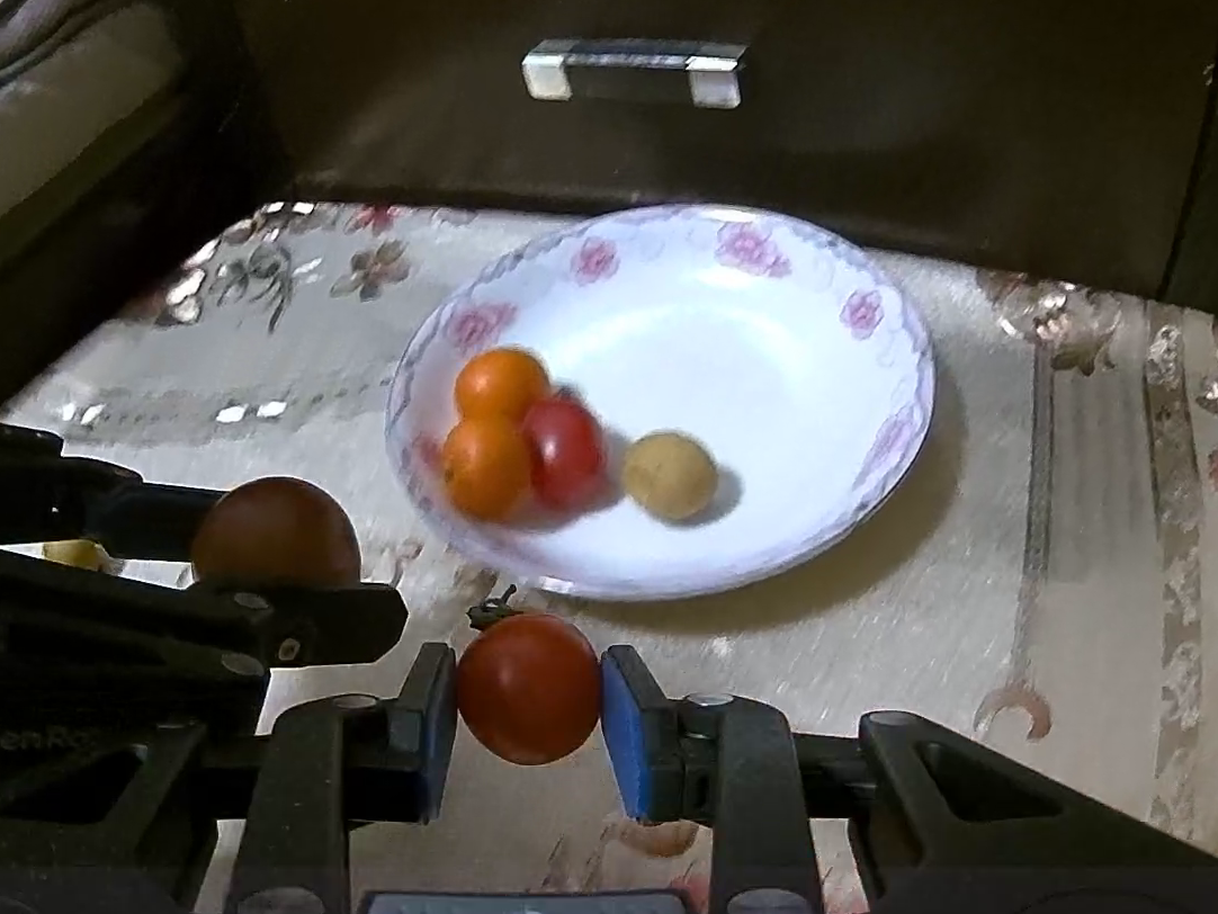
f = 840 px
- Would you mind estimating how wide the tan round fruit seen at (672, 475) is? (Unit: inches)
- 1.2 in.
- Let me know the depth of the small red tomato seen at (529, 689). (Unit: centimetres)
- 13.1 cm.
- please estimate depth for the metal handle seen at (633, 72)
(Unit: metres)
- 0.297 m.
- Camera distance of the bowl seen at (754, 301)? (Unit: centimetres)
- 30.7 cm.
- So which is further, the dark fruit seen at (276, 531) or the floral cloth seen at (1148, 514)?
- The floral cloth.
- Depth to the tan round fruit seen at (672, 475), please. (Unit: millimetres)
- 242 mm.
